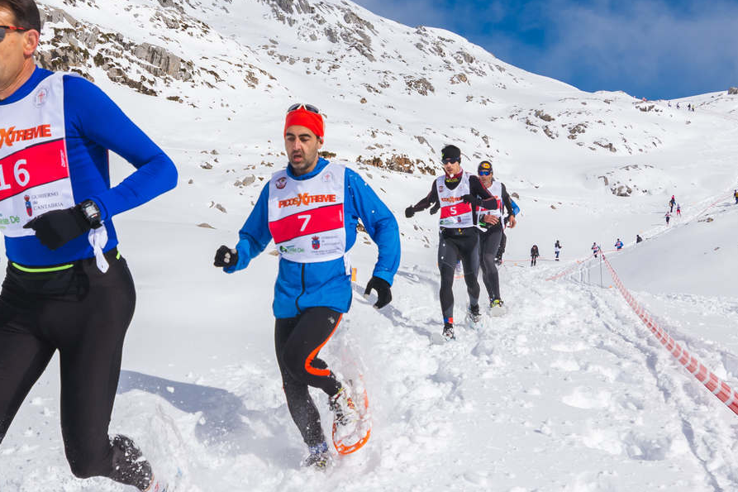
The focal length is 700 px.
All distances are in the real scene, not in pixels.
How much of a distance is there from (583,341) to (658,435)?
3385 millimetres

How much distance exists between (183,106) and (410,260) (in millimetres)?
32619

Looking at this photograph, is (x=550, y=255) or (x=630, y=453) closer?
(x=630, y=453)

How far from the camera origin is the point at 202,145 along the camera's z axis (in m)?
39.4

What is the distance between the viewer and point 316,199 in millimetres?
4817

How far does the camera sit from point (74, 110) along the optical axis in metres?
2.88

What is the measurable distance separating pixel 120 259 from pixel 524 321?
7374 millimetres

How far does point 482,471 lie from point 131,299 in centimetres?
234

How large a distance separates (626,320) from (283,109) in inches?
1832

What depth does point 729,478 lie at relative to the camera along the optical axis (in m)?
4.24

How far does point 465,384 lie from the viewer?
6.47 metres

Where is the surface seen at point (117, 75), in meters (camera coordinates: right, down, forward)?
(-18.62, -12.60, 48.34)

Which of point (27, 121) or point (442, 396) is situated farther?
point (442, 396)

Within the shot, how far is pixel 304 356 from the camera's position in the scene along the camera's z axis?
4.50 meters

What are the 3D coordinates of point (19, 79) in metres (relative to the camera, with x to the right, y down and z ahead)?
(-1.58, -0.75, 2.89)

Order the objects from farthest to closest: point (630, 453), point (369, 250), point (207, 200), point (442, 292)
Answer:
point (207, 200), point (369, 250), point (442, 292), point (630, 453)

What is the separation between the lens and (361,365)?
5774 millimetres

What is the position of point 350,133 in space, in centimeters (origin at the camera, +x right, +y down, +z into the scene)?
(-157, -799, 4873)

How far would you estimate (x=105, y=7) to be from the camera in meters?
61.5

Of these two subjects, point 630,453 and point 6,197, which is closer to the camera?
point 6,197

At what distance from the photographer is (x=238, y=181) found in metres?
29.5

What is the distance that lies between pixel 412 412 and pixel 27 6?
13.6 feet

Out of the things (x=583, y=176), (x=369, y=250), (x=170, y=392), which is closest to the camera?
(x=170, y=392)
